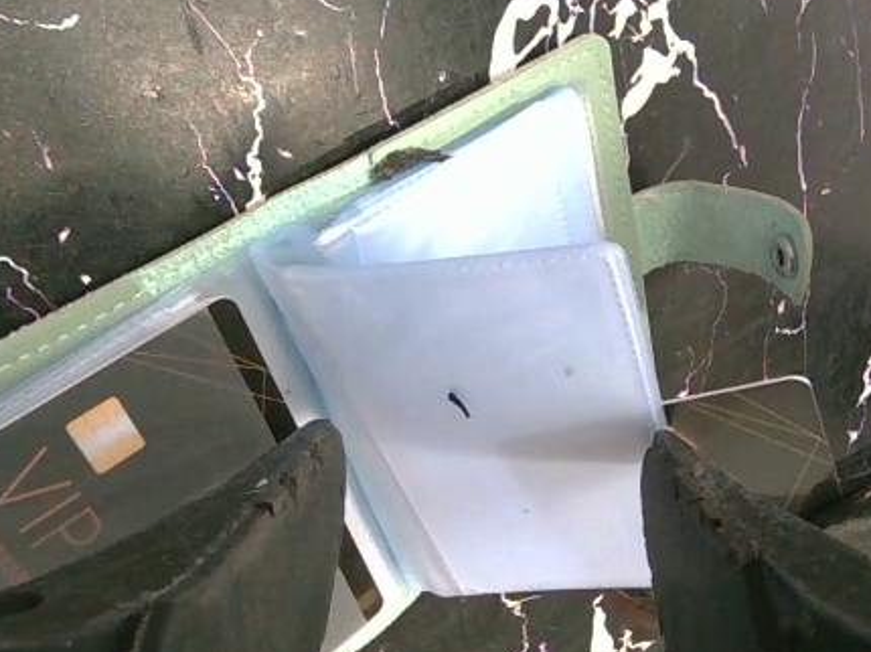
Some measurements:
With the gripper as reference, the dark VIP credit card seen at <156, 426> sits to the left.
